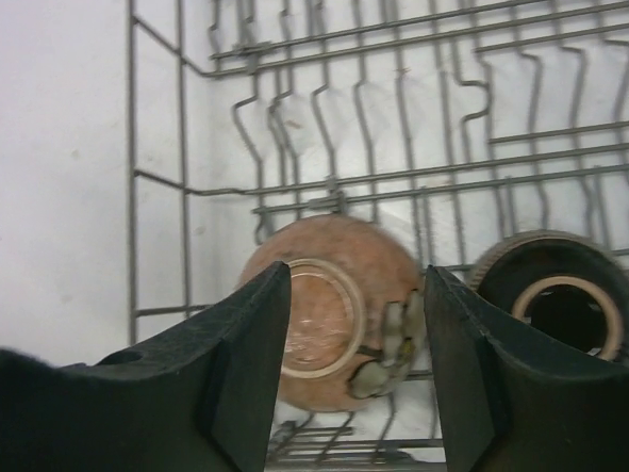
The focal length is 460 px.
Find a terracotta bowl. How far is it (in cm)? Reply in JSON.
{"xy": [353, 272], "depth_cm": 26.0}
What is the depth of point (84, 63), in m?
0.401
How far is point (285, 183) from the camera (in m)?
0.353
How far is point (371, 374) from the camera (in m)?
0.259
